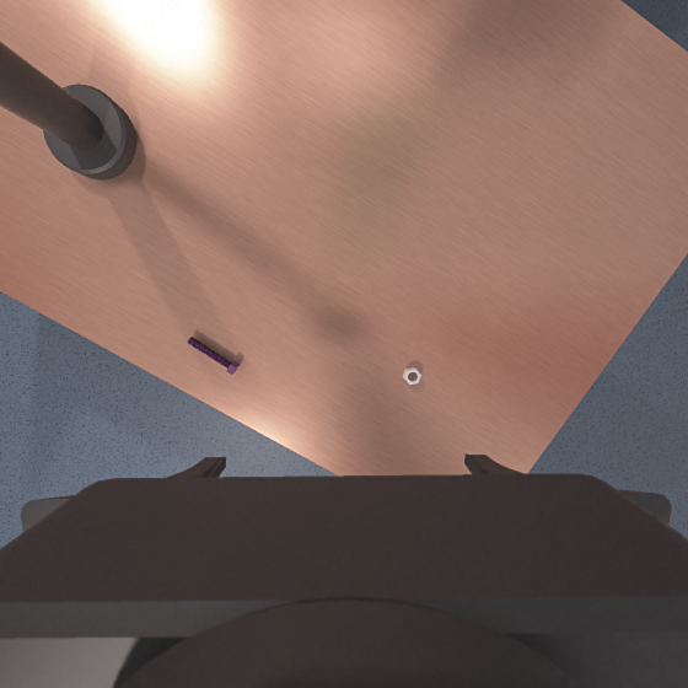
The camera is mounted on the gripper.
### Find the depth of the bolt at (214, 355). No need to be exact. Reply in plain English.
Somewhere near 37 cm.

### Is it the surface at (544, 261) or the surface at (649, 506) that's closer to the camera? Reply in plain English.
The nearer one is the surface at (649, 506).

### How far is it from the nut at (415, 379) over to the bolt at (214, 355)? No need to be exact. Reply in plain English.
25 cm or so.

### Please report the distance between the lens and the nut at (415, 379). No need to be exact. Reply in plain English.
It's 38 cm away.

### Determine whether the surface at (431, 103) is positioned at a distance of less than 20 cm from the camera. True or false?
false

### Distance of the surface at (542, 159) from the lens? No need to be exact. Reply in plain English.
It's 35 cm away.

